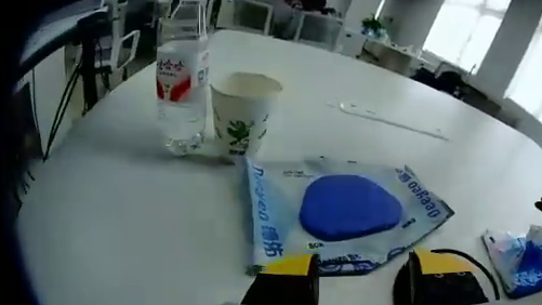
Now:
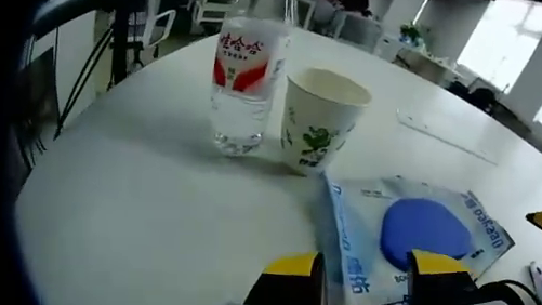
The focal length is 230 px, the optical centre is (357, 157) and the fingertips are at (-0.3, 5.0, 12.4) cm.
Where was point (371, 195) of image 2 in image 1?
[293, 175]
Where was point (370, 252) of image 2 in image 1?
[288, 222]
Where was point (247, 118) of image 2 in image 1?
[185, 122]
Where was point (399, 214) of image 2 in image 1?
[321, 189]
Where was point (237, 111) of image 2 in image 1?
[179, 118]
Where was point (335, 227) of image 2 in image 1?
[250, 202]
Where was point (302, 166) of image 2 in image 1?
[232, 155]
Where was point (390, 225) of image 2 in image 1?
[310, 199]
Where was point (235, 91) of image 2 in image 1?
[172, 102]
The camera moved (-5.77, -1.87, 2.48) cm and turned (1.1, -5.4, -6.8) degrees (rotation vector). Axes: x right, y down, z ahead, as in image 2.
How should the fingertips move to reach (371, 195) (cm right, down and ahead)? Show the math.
Match in image 1: (293, 175)
Lens distortion: small
Corrected for the turn = (293, 175) rotated by (-1.1, 5.4, 6.8) degrees = (314, 173)
Disparity in x = 314 - 371 = -57 px
Pixels from centre = 314 - 357 = -43 px
Depth = (focal length × move right - pixels from centre × move ahead) / disparity = (230 × (-5.77) - (-43) × 2.48) / (-57) = (-1327.1 - (-106.64)) / (-57) = -1220.46 / (-57) = 21.4 cm
Right of the camera = (x - centre x) × depth / focal length = (371 - 357) × 21.4 / 230 = 1.3 cm
Down from the camera = (y - centre y) × depth / focal length = (195 - 157) × 21.4 / 230 = 3.5 cm
From the fingertips = (right, down, depth) - fingertips = (1.3, 3.5, 21.4) - (-0.3, 5.0, 12.4) = (1.6, -1.5, 9.0) cm
Is that point where the fingertips would close? no
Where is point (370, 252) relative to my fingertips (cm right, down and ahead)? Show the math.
Match in image 1: (288, 222)
Lens distortion: too large to triangulate
Estimated depth ≈ 16.1 cm
Right of the camera ≈ 1.0 cm
Down from the camera ≈ 7.1 cm
From the fingertips = (right, down, depth) - fingertips = (1.0, 7.1, 16.1) - (-0.3, 5.0, 12.4) = (1.3, 2.1, 3.7) cm
Is that point where the fingertips would close? no
